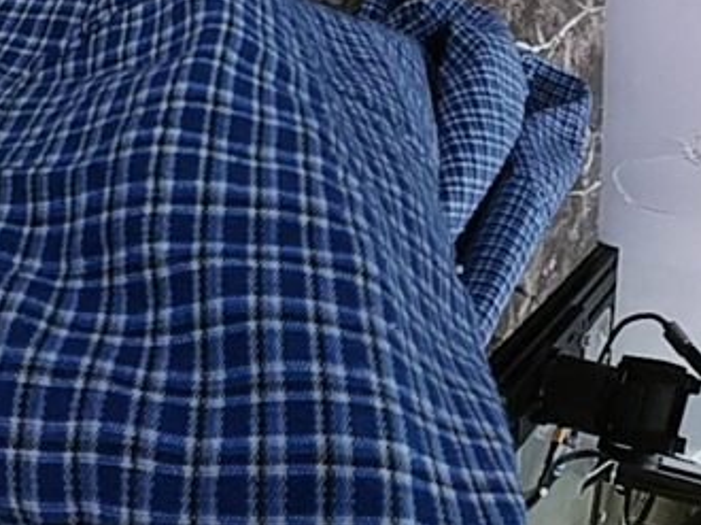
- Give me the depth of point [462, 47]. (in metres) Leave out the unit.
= 0.276
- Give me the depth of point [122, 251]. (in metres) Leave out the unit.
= 0.096
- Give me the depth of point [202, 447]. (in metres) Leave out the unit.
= 0.082
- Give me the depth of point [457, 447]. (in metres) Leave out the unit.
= 0.093
